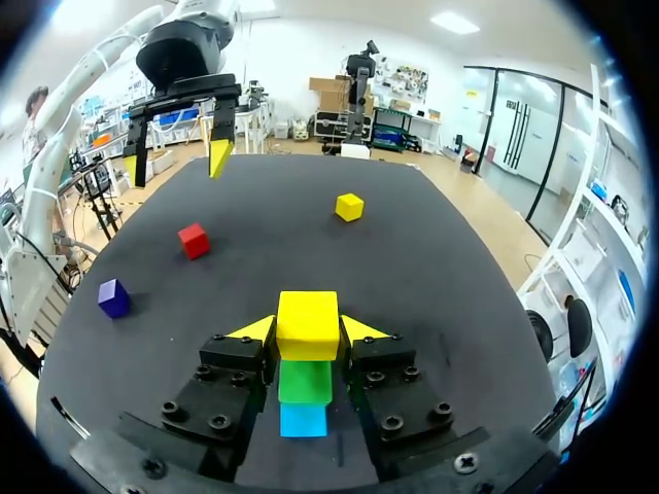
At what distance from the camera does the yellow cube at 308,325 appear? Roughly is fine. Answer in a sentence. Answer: The depth is 10 cm.
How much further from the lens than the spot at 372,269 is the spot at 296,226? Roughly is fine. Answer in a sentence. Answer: That's about 6 cm.
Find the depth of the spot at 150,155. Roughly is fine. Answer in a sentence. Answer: That's 232 cm.
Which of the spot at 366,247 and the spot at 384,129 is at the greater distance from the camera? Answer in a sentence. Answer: The spot at 384,129 is farther.
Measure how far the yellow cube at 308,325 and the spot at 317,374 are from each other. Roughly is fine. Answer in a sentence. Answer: I get 4 cm.
